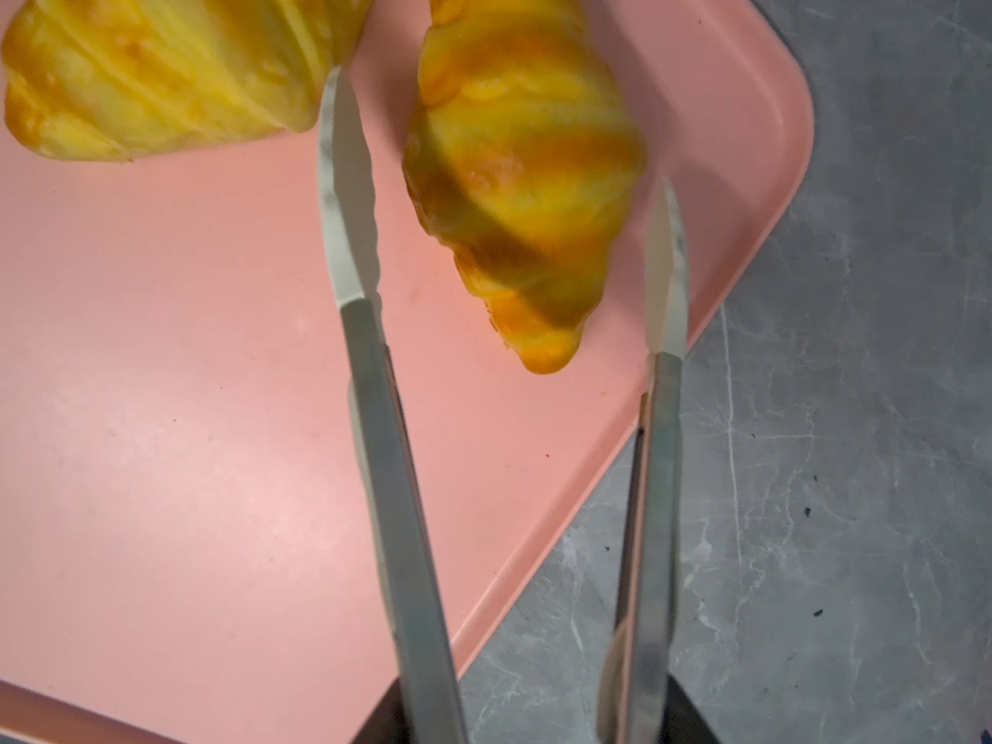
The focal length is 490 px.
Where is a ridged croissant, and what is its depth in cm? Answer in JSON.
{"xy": [524, 143], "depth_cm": 14.4}
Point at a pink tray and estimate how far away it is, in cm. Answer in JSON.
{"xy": [88, 567], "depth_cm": 19.3}
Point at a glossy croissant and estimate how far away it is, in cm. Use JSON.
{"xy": [132, 77], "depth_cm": 13.1}
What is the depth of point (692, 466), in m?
0.244
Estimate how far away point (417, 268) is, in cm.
19.0
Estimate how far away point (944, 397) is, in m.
0.267
